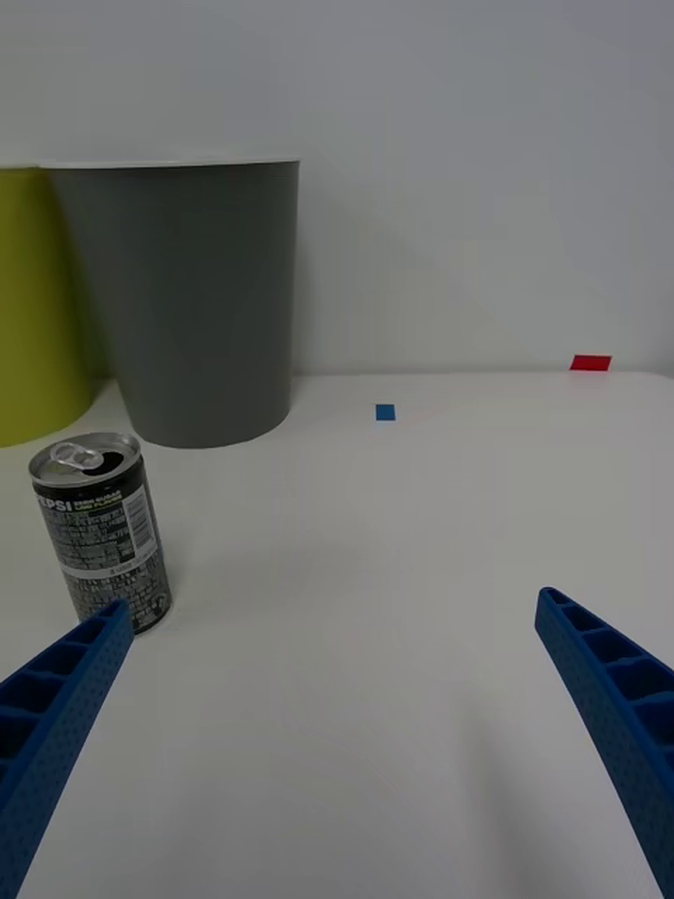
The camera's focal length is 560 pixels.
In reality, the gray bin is 162 mm wide.
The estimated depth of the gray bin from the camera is 421 mm.
